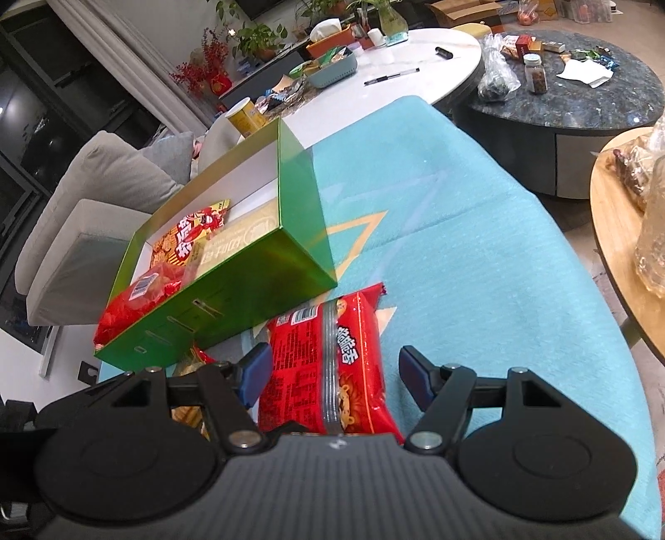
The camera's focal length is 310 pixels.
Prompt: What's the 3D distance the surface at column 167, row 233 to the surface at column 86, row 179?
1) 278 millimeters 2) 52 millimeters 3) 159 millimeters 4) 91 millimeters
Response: 1

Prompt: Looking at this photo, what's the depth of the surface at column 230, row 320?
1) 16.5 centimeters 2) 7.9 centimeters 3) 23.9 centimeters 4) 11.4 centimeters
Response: 3

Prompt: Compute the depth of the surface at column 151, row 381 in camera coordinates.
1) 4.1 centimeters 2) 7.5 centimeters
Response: 2

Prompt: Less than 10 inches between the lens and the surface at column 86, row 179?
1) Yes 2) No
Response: 2

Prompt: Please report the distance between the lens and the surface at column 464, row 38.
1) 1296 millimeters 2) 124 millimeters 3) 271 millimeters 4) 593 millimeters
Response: 4

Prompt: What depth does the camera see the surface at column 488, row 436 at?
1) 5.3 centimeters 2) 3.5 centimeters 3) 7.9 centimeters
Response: 1

